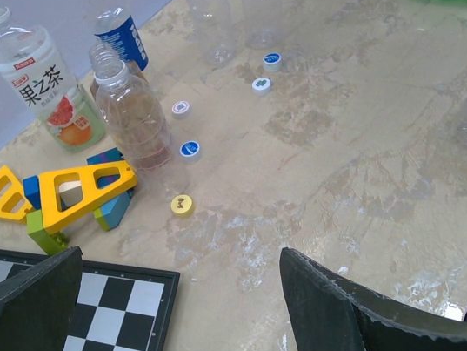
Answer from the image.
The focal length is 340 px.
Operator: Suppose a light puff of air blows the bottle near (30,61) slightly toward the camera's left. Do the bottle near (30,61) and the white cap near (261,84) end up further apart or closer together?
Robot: Further apart.
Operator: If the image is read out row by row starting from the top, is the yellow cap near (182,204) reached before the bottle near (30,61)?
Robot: No.
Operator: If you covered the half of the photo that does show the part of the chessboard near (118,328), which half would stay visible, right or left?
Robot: Right.
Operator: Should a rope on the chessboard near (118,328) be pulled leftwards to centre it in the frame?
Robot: No.
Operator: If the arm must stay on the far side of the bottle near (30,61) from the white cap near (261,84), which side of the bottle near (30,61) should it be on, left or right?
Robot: Left.
